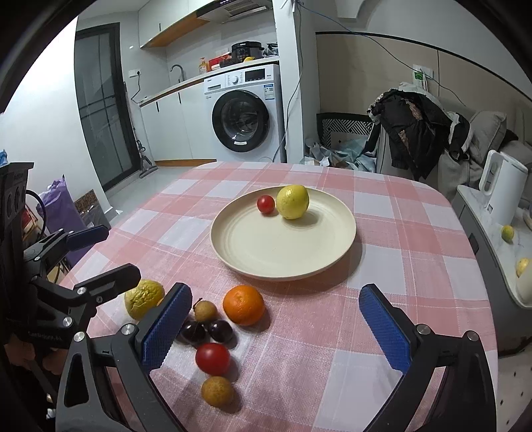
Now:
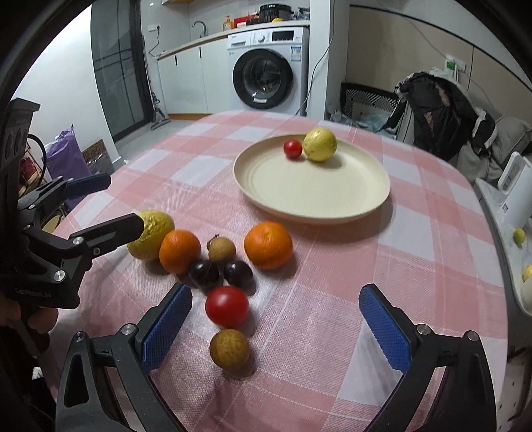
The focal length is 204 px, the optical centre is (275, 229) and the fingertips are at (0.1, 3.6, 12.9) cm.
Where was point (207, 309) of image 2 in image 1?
[197, 361]
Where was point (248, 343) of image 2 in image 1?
[233, 386]
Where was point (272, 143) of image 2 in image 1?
[246, 199]
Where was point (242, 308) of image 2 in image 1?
[225, 359]
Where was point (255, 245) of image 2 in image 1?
[231, 307]
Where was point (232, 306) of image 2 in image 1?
[217, 357]
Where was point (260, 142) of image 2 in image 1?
[236, 200]
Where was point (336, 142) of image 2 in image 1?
[307, 195]
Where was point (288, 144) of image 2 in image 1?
[261, 201]
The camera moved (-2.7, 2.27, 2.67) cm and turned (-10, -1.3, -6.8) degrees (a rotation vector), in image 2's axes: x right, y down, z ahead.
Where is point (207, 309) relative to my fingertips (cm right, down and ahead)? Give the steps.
Same point in image 1: (197, 361)
Lens distortion: too large to triangulate
Depth: about 12.5 cm
Right of the camera: about -4.6 cm
Down from the camera: about 5.4 cm
Offset = (right, down, depth) - fingertips = (-4.6, 5.4, 12.5) - (0.1, 3.6, 12.9) = (-4.7, 1.8, -0.4) cm
Is that point where the fingertips would close? maybe
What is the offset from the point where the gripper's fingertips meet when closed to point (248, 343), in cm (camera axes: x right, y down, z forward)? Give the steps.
Same point in image 1: (233, 386)
Lens distortion: too large to triangulate
Depth: about 11.7 cm
Right of the camera: about -1.8 cm
Down from the camera: about 7.3 cm
Offset = (right, down, depth) - fingertips = (-1.8, 7.3, 11.7) - (0.1, 3.6, 12.9) = (-1.9, 3.7, -1.2) cm
Is that point where the fingertips would close? no
